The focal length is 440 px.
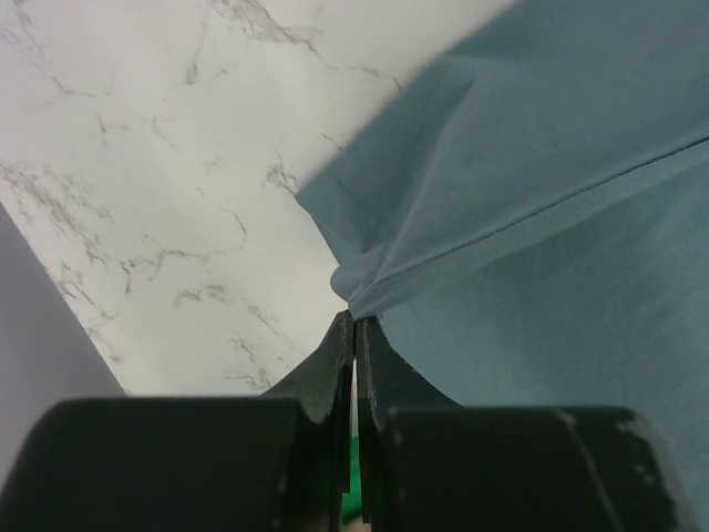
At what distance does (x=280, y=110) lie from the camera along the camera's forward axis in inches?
9.16

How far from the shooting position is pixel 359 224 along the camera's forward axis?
0.782ft

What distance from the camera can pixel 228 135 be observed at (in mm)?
244

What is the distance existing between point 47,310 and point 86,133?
5.95 inches

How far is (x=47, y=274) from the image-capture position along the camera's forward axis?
31.1 cm

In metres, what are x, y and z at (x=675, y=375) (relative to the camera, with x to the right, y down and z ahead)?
(0.158, 0.054, 0.215)

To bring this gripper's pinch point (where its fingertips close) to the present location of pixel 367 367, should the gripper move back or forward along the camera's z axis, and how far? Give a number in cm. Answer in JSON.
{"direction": "back", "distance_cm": 5.3}

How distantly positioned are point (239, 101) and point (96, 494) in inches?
9.39

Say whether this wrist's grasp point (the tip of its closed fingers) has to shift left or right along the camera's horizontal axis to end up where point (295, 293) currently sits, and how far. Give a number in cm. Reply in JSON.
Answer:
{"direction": "left", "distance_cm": 3.8}

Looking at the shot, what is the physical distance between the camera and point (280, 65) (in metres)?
0.227

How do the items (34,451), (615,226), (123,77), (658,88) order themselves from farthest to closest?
1. (123,77)
2. (615,226)
3. (658,88)
4. (34,451)

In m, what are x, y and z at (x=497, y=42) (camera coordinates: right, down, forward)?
(0.063, -0.104, 0.199)

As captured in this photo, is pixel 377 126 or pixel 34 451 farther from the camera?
pixel 377 126

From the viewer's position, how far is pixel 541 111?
196mm

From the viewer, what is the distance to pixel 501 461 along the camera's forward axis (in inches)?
1.22

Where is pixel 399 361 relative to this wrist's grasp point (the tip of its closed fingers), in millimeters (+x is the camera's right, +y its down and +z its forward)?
(11, 3, -49)

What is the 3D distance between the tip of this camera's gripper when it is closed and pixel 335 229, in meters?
0.102

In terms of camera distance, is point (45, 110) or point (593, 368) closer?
point (593, 368)

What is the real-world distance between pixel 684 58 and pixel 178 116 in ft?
0.819

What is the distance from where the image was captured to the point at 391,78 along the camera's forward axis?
21.4 cm

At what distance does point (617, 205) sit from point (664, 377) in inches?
3.62

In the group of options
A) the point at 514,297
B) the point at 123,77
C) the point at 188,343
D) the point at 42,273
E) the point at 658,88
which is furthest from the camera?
the point at 42,273

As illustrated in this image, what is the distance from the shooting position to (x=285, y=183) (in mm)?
243

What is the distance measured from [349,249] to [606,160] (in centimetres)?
13.2

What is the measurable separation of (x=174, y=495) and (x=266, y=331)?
0.815ft

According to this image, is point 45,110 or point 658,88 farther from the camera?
point 45,110

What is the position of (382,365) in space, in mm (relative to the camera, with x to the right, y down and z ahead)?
(5, 22, 98)
